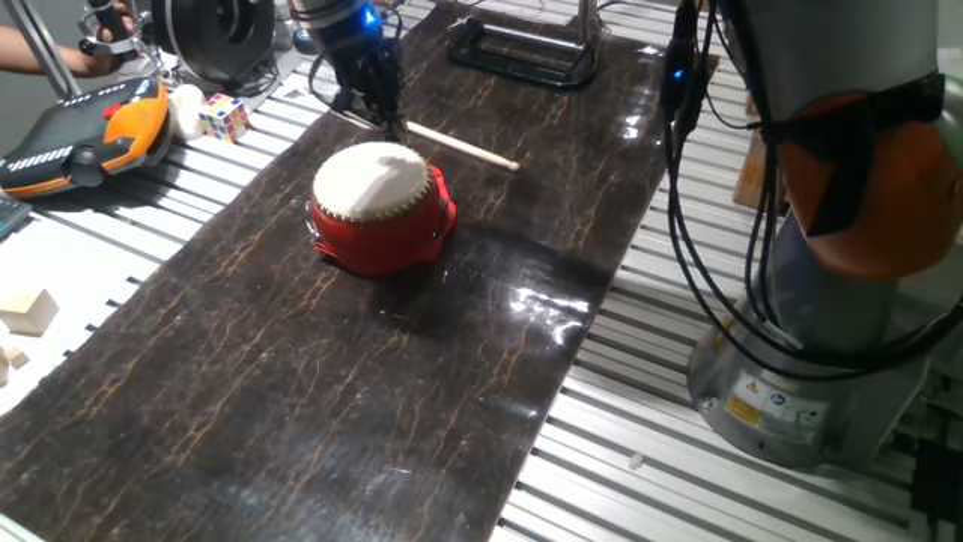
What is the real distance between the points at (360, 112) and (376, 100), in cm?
2.9
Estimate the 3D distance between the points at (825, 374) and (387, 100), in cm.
55.8
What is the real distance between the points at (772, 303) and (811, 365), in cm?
6.8
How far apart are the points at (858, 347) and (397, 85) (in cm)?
56.6
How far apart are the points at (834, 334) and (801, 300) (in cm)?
4.3
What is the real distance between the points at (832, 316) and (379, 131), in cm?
53.0
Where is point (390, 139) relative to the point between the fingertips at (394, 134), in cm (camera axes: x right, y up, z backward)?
-0.3, -0.9, 1.8
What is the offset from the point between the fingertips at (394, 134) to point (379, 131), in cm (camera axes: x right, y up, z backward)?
-1.5, -0.1, 2.3
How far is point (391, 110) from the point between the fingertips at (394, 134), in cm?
3.4
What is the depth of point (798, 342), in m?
0.664
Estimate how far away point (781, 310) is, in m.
0.673
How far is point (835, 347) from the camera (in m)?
0.654
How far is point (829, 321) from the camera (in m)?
0.655
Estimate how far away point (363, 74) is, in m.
0.763
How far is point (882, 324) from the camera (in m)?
0.653
